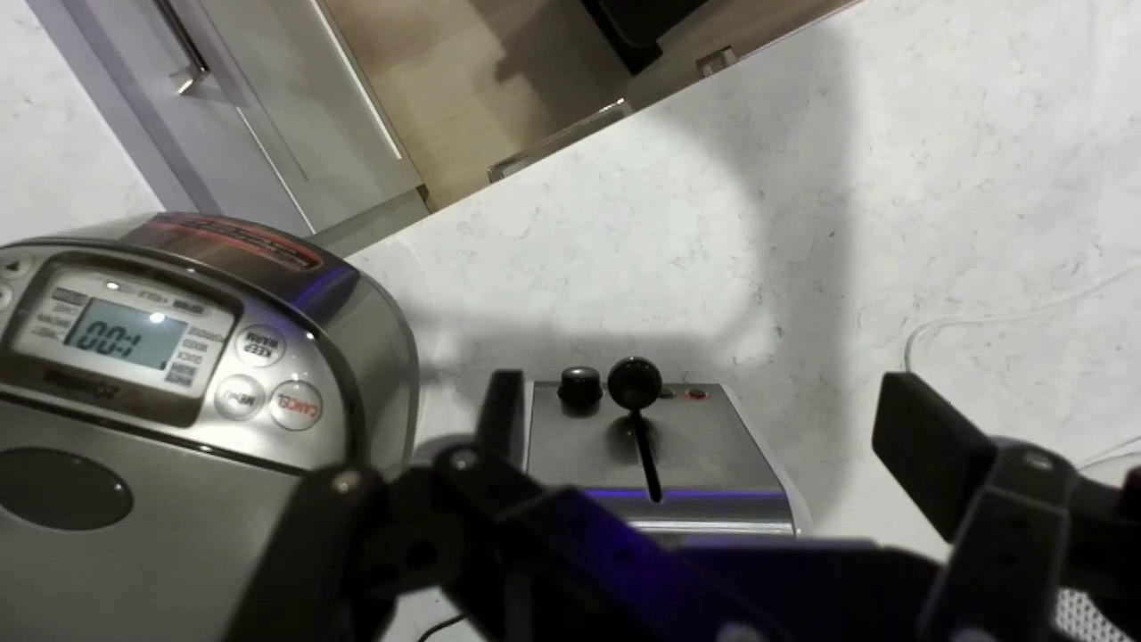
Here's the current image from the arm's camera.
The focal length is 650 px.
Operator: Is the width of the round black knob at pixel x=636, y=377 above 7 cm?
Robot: No.
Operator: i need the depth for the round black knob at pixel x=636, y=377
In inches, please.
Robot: Approx. 15.4 in.
